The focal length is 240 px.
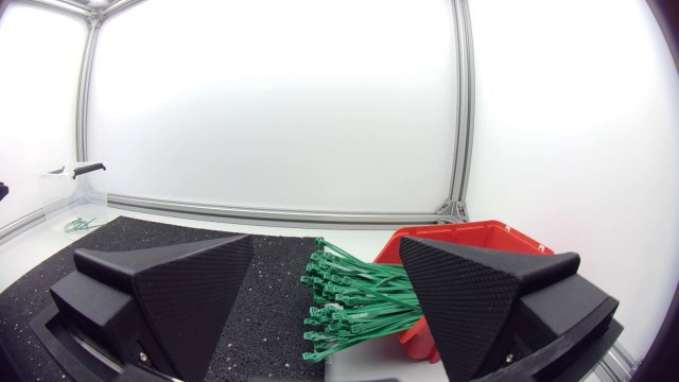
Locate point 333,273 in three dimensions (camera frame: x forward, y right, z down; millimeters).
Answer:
(255, 5, 105)

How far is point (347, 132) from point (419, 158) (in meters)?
0.210

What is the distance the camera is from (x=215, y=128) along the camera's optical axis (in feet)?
1.942

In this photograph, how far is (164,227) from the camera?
0.490 m

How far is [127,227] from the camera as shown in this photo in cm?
44.8

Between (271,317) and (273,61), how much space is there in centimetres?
56.9

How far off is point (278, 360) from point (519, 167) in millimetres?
529

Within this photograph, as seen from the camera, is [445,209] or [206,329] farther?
[445,209]

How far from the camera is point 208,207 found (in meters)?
0.603

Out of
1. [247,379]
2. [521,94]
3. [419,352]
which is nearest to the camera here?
[247,379]

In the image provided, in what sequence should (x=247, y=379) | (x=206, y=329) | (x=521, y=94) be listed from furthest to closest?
(x=521, y=94), (x=247, y=379), (x=206, y=329)

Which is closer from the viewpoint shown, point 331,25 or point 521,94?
point 521,94

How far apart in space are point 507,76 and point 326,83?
1.461 feet

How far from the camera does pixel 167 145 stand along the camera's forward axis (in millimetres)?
595

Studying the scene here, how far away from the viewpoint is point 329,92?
58.3 cm

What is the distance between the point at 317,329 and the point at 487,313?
263 millimetres

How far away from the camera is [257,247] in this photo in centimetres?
46.2

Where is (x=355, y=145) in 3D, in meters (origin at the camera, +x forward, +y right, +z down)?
(0.614, 0.068, -0.085)

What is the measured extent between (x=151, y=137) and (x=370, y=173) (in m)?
0.668

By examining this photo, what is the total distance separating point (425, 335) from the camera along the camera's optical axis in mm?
190

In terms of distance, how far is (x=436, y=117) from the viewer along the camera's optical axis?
60.1cm

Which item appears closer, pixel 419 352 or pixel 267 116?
pixel 419 352

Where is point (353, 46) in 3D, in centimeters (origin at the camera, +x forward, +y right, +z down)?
(55.7, 6.3, -34.5)
